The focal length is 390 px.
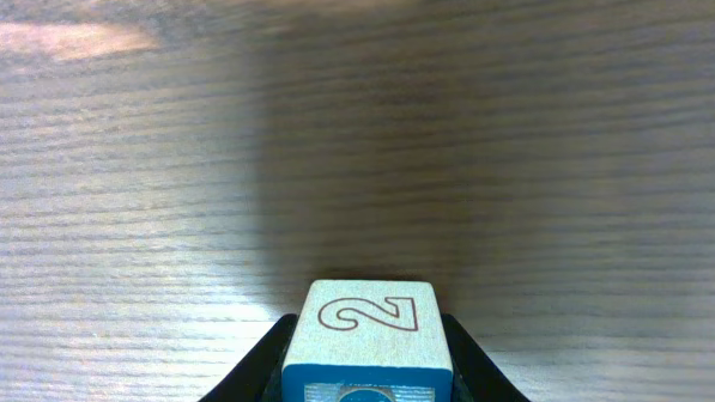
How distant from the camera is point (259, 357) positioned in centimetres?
7.1

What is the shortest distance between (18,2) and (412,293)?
114mm

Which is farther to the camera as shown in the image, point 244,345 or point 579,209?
point 244,345

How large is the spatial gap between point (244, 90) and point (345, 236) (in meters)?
0.042

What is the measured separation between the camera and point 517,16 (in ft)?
0.258

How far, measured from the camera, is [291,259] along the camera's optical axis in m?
0.100

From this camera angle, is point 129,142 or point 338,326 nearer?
point 338,326

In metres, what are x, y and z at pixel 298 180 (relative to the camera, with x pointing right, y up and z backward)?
(-0.014, 0.005, -0.094)

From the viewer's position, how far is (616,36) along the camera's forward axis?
0.077 m

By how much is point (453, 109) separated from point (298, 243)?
4.9 centimetres

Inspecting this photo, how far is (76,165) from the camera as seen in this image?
0.330ft

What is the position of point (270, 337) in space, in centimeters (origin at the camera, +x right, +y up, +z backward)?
(-1.8, -2.7, -7.8)

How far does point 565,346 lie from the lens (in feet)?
0.320

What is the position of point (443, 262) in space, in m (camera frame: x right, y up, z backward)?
(0.021, -0.015, -0.095)

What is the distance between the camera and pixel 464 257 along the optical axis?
0.094m

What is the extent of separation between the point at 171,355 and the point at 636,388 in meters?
0.127

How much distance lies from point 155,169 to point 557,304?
106mm

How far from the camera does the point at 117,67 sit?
0.302 ft

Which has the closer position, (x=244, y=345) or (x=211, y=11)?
(x=211, y=11)

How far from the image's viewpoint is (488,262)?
9.4cm
